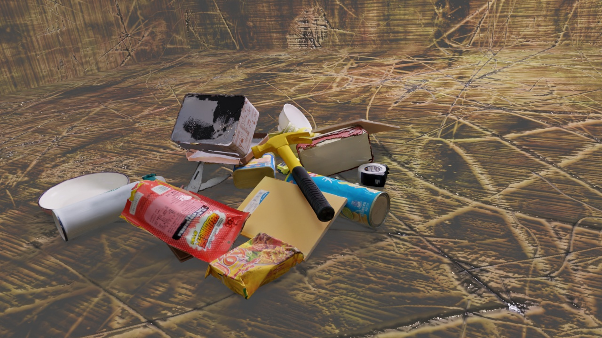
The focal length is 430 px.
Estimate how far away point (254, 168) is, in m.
0.99
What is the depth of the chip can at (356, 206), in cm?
84.4
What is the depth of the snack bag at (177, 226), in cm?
77.4
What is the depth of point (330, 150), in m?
0.96
